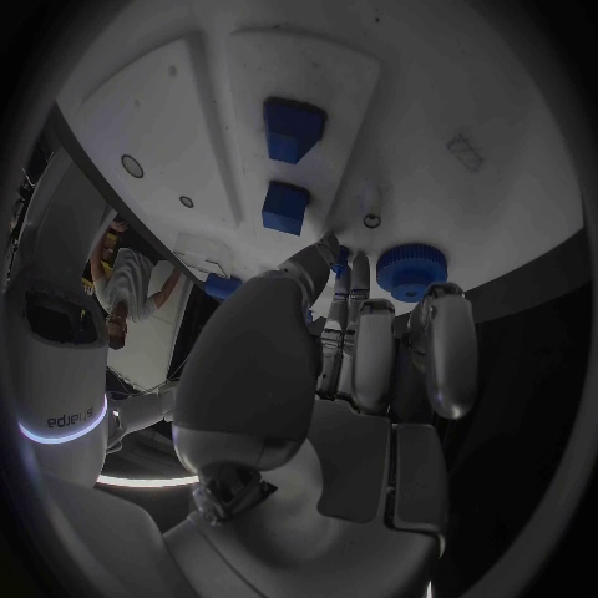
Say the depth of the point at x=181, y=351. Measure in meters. 1.529 m
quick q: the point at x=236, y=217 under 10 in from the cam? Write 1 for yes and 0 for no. 1
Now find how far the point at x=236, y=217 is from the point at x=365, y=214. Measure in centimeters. 9.5 cm
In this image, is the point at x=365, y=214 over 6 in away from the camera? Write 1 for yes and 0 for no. 0
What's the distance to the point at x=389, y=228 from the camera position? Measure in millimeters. 103 mm
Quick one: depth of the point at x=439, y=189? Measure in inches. 2.6 in
